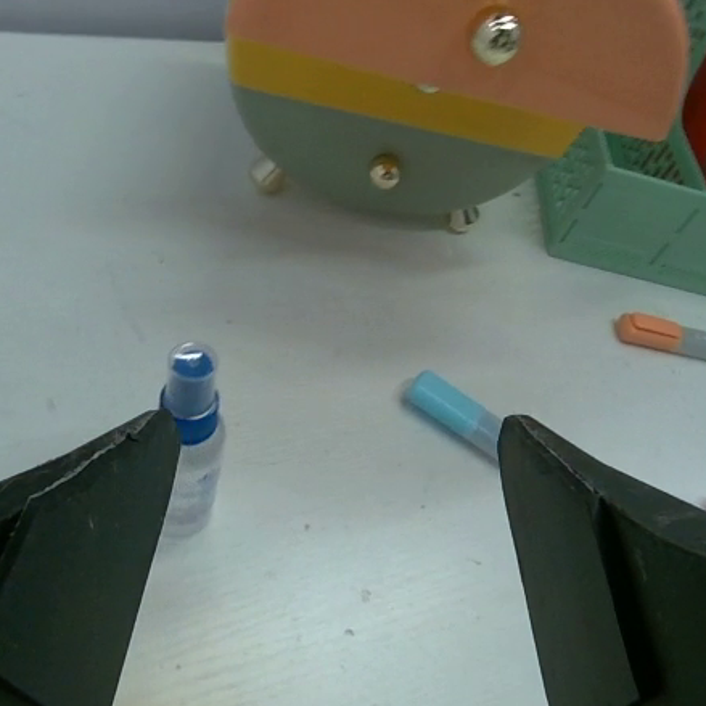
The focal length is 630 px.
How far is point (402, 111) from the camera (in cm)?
38.5
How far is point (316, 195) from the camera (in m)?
0.481
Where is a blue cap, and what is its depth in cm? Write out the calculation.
Pixel: (188, 398)
Opposite edges: (163, 394), (216, 394)
Size in the image = 216 - 163 = 53 px
True size ≈ 1.9 cm
Distance from the camera = focal length × true size / size in the image = 630 × 1.9 / 53 = 22.6 cm
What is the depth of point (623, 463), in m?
0.406
